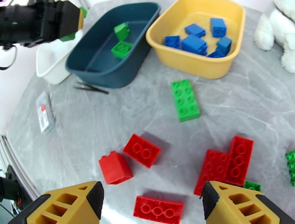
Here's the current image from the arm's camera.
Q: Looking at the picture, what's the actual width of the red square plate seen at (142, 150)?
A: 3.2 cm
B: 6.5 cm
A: A
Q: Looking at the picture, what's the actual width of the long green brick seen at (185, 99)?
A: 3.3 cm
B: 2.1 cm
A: A
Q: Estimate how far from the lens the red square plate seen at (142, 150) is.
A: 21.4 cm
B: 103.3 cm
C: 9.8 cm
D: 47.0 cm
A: A
